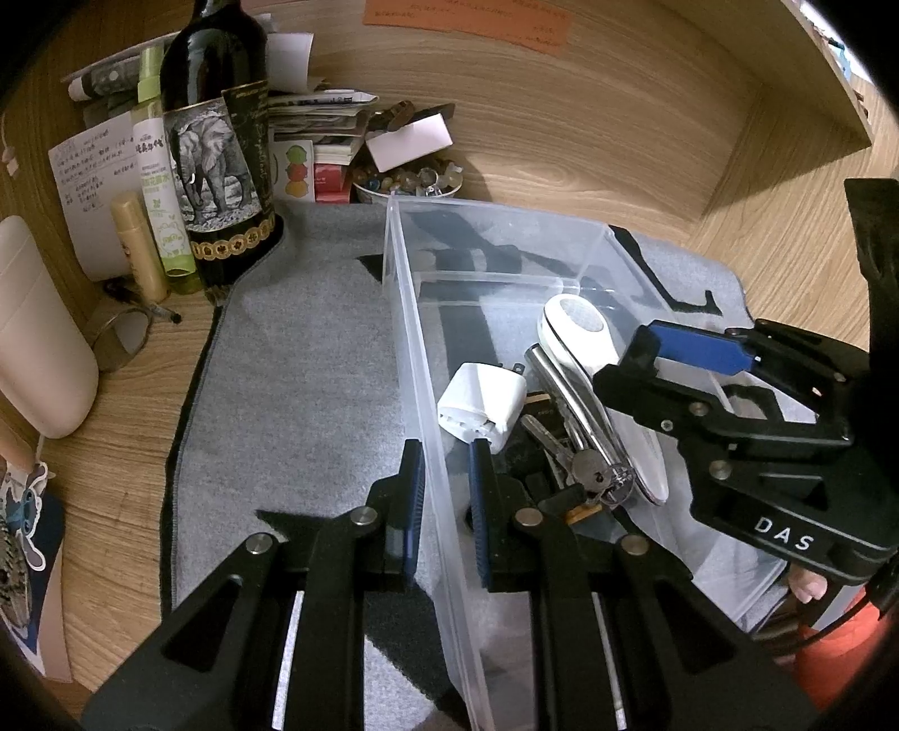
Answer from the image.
Ignore everything else; how wide is the white plug adapter? approximately 3.7 cm
Find the distance between the dark wine bottle and the camera. approximately 13.0 cm
